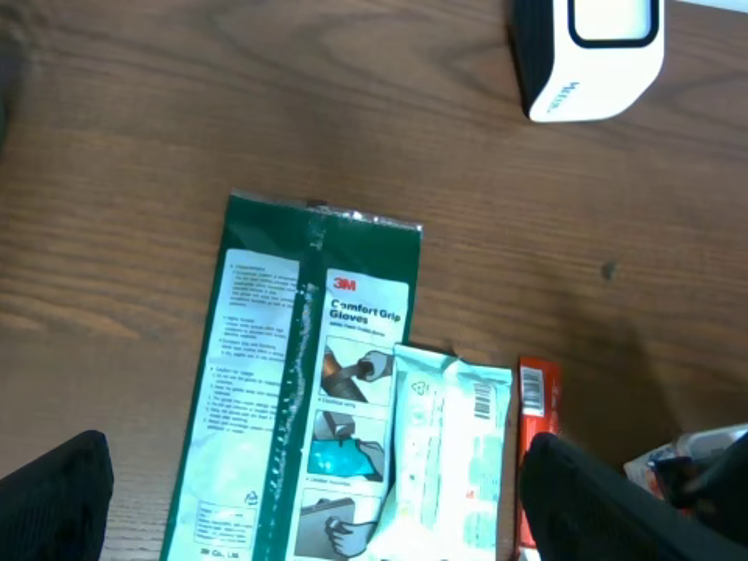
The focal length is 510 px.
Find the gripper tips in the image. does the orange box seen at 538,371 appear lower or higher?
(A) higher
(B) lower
A
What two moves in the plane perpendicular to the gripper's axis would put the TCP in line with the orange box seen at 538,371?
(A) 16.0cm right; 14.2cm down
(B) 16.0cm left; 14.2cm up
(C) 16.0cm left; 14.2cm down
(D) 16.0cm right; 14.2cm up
A
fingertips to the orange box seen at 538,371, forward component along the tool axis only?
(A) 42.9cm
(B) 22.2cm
B
